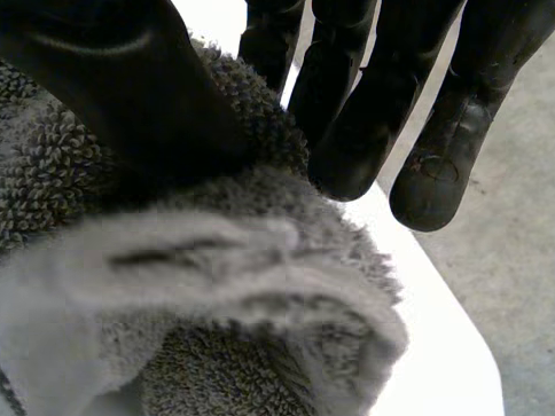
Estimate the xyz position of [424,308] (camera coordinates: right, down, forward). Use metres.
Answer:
(0.178, 0.122, 0.539)

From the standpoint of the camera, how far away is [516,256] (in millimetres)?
595

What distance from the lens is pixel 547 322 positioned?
0.60 m

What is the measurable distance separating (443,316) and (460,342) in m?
0.04

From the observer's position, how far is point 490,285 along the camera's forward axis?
61.7 cm

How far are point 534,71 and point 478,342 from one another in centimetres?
35.7

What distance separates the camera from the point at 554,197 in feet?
1.84

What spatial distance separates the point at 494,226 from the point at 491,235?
0.044 ft

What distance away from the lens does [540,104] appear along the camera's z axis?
0.55 meters

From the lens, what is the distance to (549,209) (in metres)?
0.57

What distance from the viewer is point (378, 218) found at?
1.898 feet

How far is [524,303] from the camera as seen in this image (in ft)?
1.98

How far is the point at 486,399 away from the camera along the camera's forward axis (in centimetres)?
53.1

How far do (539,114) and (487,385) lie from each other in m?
0.34

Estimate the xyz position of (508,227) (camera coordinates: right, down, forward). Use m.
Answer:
(0.305, 0.026, 0.591)

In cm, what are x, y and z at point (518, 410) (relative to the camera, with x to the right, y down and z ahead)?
(35.5, 29.8, 64.2)

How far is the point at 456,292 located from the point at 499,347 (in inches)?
3.94
